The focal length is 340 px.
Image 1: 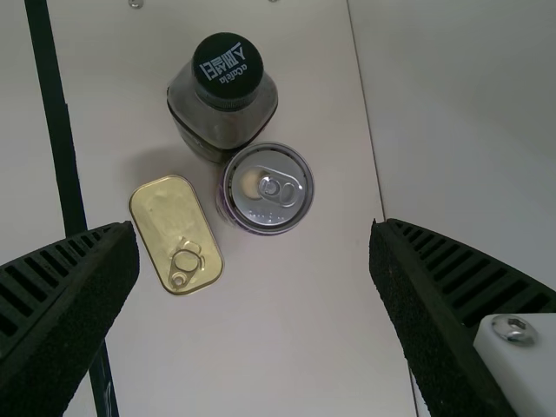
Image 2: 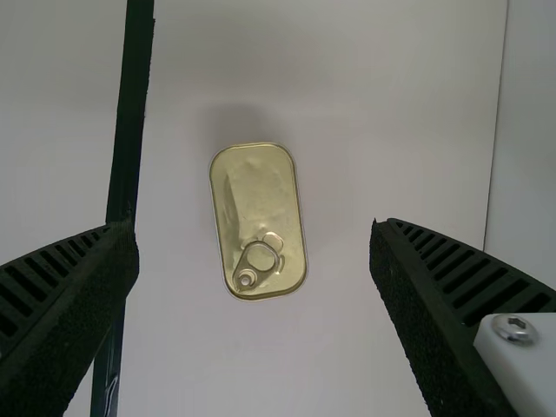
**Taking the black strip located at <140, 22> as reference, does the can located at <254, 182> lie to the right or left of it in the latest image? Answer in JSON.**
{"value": "right"}

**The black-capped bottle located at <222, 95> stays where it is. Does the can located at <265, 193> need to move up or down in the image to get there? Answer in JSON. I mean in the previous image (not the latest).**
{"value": "up"}

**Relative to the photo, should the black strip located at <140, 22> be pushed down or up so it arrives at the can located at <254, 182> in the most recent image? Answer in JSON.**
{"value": "down"}

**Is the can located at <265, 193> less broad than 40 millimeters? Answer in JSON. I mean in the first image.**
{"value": false}

